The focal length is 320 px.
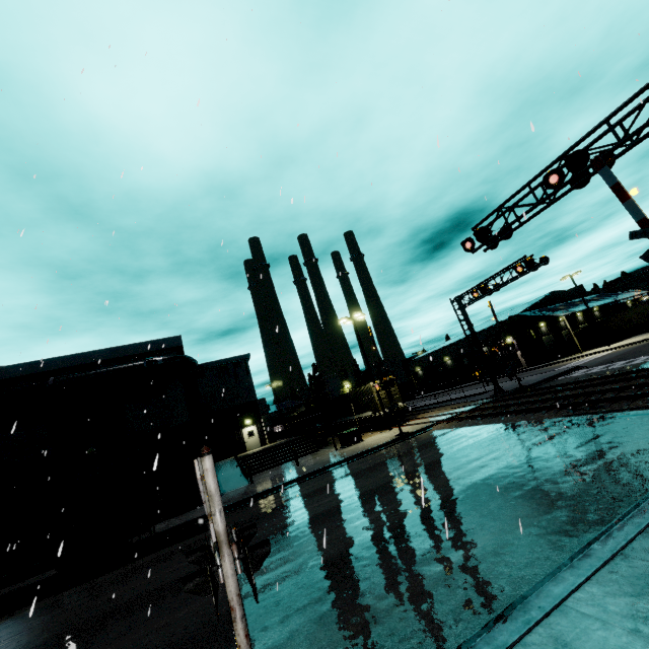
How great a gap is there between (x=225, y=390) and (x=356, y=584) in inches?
1911

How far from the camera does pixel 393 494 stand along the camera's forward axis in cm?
1066

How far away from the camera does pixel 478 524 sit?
22.5 ft

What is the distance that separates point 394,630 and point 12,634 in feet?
38.1

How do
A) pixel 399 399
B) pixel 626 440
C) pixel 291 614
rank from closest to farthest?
pixel 291 614
pixel 626 440
pixel 399 399

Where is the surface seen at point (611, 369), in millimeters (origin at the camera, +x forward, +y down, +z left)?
(22453, 3122, -19892)

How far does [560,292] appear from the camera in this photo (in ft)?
181

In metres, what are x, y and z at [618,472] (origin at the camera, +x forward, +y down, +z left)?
(7.21, 3.28, -6.52)

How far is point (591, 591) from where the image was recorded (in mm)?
3832

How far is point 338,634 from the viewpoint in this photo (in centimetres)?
491

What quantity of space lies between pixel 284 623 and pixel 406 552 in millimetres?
2652

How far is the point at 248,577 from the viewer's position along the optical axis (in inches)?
93.4

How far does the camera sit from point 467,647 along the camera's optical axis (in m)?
3.58

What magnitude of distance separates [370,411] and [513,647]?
26878 millimetres

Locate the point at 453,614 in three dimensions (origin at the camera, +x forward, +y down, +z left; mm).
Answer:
(4562, 4071, -1818)

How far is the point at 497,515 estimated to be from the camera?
22.9 feet

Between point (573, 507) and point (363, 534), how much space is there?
4.65 metres

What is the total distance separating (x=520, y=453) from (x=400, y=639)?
824 cm

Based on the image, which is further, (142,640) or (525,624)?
(142,640)

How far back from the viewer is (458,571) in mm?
5488

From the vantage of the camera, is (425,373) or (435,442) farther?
(425,373)

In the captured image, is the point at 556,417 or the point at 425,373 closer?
the point at 556,417

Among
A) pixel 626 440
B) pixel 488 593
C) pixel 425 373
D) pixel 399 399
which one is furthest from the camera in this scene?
pixel 425 373
